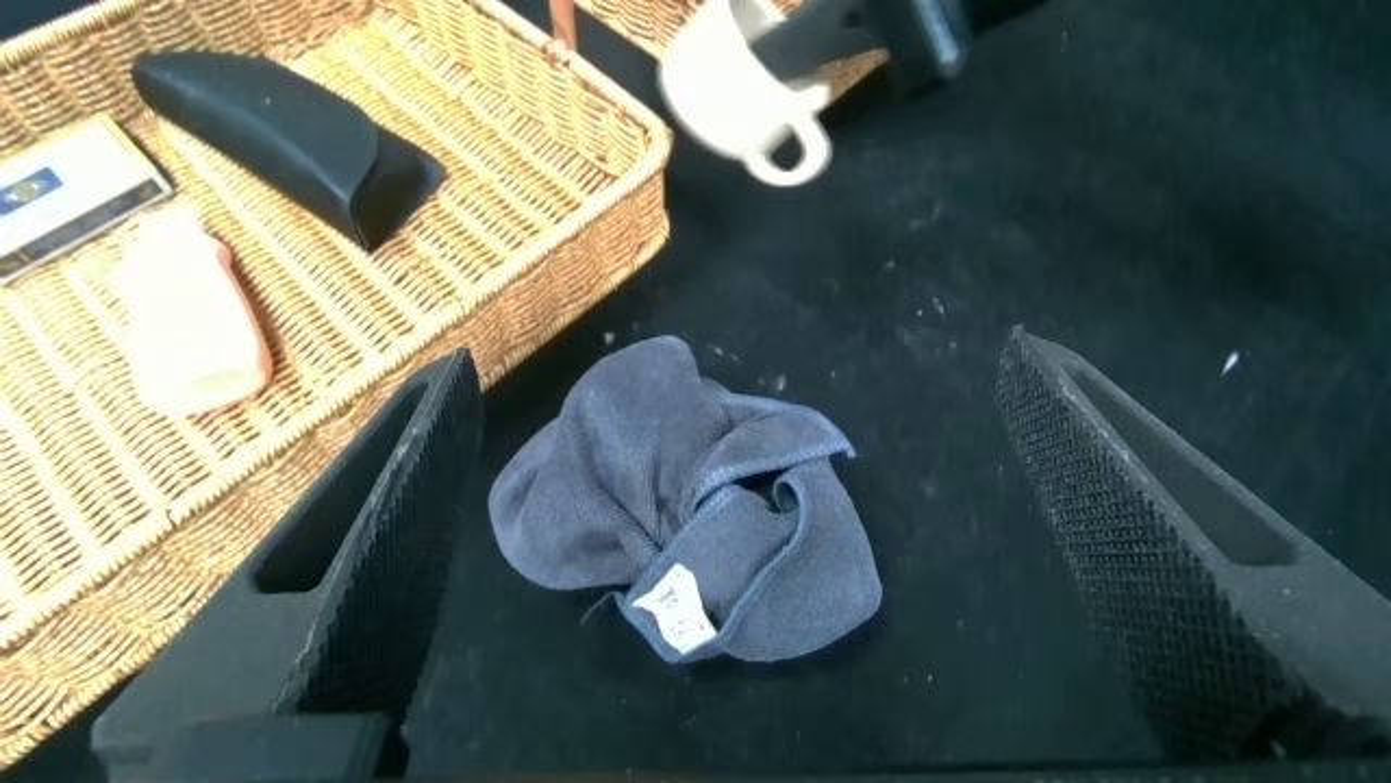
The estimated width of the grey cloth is 149 millimetres.
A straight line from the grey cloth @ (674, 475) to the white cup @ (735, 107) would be 139 millimetres long.
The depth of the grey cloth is 271 millimetres.
